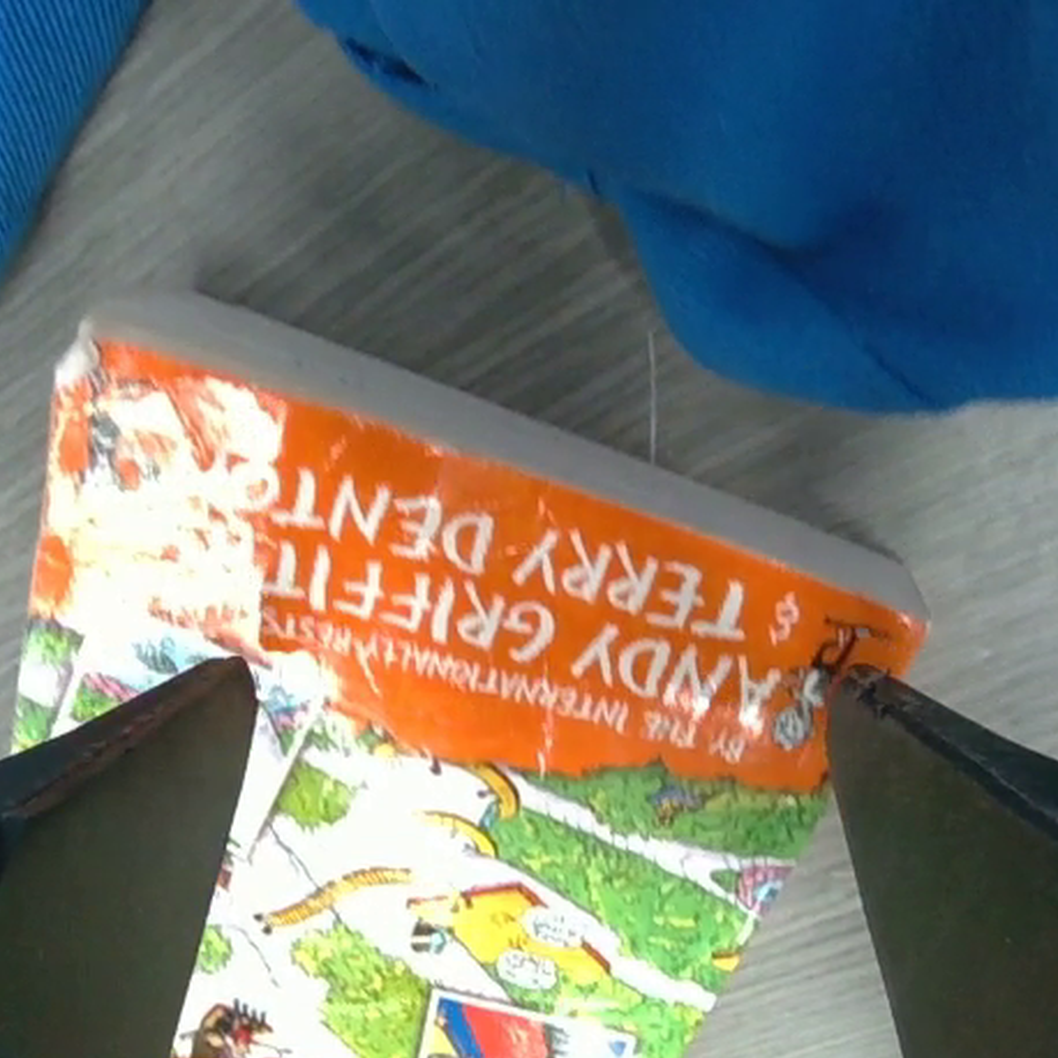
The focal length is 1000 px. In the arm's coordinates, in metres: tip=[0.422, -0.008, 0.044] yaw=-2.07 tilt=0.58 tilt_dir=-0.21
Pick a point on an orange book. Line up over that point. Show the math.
Orange book: pixel (546, 634)
Where the gripper would land: (534, 682)
Gap right in the image ≈ 0.002 m
Gap up in the image ≈ 0.008 m
Image right, in the arm's axes = (cos(yaw), sin(yaw)) = (cos(-2.07), sin(-2.07)) = (-0.479, -0.878)
Image up, in the arm's axes = (-sin(yaw), cos(yaw)) = (0.878, -0.479)
Move = gap right · image right + gap up · image up = 0.002 · (-0.479, -0.878) + 0.008 · (0.878, -0.479) = (0.006, -0.006) m
Goal = tip + move = (0.422, -0.008) + (0.006, -0.006) = (0.428, -0.014) m
Distance to move = √(0.006² + (-0.006)²) = 0.008 m
Lined up already (within 0.02 m)? 0.008 < 0.02, so yes
